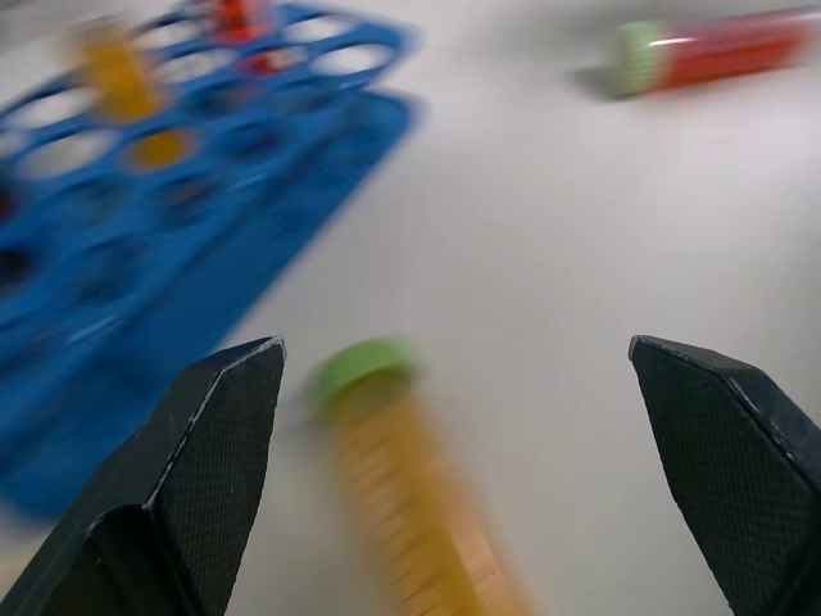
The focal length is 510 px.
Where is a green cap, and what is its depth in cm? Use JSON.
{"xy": [643, 60], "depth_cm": 25.4}
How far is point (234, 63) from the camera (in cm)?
22.7
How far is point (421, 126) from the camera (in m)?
0.263
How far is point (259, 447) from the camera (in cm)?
8.6
